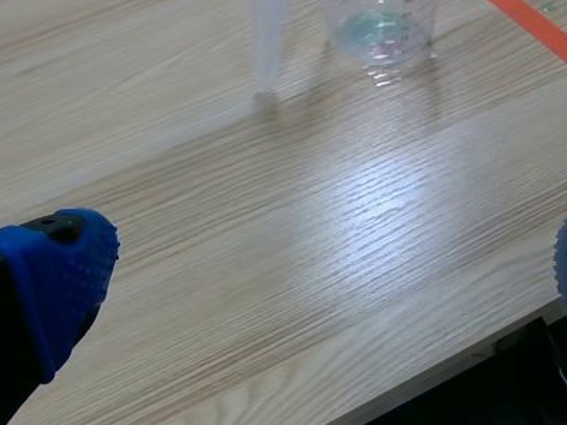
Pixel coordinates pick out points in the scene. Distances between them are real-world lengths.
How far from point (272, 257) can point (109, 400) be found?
11.1 centimetres

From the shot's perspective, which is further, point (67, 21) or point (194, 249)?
point (67, 21)

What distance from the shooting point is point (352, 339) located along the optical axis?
28.0cm

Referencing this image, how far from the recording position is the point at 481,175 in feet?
1.06

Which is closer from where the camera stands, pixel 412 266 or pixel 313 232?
pixel 412 266

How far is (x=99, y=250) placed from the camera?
0.10 metres

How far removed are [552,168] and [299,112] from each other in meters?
0.16

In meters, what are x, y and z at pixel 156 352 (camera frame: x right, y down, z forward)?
(-0.066, 0.073, 0.290)

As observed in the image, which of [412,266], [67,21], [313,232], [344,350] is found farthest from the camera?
[67,21]

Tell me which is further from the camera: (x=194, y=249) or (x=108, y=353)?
(x=194, y=249)

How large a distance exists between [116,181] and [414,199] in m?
0.19

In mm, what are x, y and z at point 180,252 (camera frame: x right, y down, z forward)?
(-59, 23, 322)

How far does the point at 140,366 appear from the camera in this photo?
11.29 inches

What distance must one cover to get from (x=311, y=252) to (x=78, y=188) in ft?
0.52

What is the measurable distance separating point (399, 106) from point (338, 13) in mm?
71

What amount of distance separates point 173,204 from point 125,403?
120mm

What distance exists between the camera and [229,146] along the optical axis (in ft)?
1.19

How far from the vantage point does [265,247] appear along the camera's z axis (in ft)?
1.04

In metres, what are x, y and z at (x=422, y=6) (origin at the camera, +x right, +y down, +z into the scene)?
(0.087, -0.129, 0.345)

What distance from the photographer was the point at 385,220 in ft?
1.04

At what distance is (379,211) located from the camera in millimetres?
320

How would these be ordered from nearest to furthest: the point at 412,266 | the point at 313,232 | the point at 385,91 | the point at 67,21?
the point at 412,266, the point at 313,232, the point at 385,91, the point at 67,21

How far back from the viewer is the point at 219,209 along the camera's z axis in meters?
0.34
